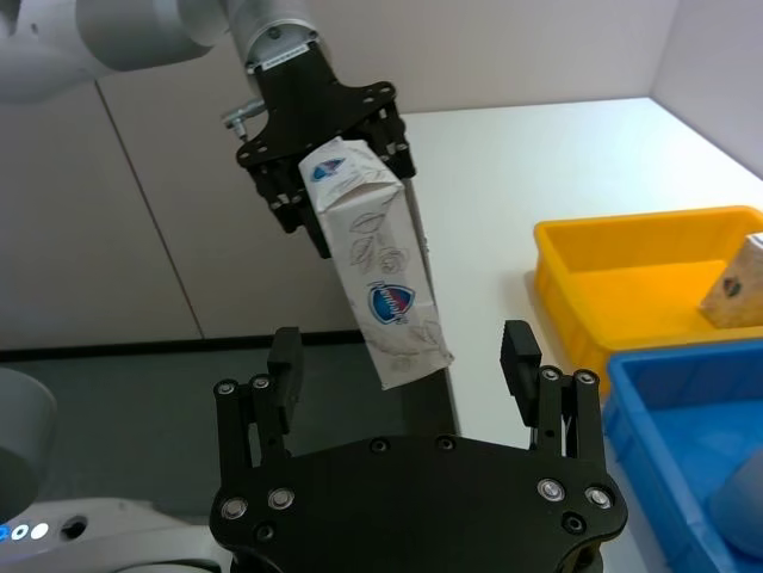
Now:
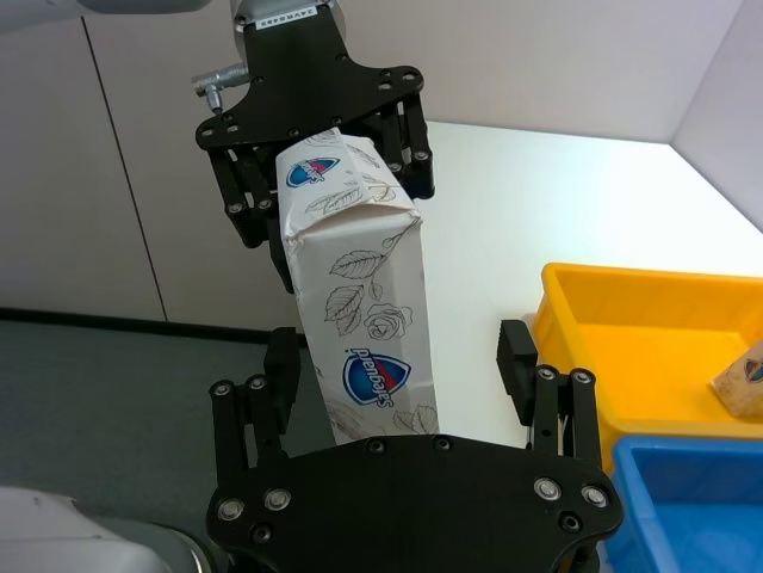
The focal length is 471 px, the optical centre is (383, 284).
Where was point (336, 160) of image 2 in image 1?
[342, 159]
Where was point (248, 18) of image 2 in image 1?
[256, 62]
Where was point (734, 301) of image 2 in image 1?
[714, 231]
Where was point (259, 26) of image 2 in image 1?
[265, 67]
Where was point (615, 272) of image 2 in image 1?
[600, 222]
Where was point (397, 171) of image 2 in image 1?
[386, 160]
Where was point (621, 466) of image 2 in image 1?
[615, 379]
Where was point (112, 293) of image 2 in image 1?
[150, 320]
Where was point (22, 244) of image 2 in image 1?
[63, 287]
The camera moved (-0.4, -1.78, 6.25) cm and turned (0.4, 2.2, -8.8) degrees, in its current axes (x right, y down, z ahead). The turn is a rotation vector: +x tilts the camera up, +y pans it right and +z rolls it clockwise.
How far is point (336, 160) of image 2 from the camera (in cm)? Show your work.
In image 1: (342, 159)
Lens distortion: small
Corrected for the turn = (342, 159) rotated by (-0.4, -2.2, 8.8) degrees = (343, 156)
Parallax in x = 343 − 336 = 7 px, too small to triangulate
Depth ≈ 13.0 cm
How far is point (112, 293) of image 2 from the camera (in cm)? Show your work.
In image 1: (150, 320)
Lens distortion: small
Corrected for the turn = (150, 320) rotated by (-0.4, -2.2, 8.8) degrees = (124, 286)
Parallax in x = 124 − 112 = 12 px
Pixels from centre = 124 − 383 = -259 px
Depth = (focal length × move right − pixels from centre × move ahead) ÷ parallax = (471 × (-0.4) − (-259) × 6.25) ÷ 12 = (-188.4 − (-1618.75)) ÷ 12 = 1430.35 ÷ 12 = 119.2 cm
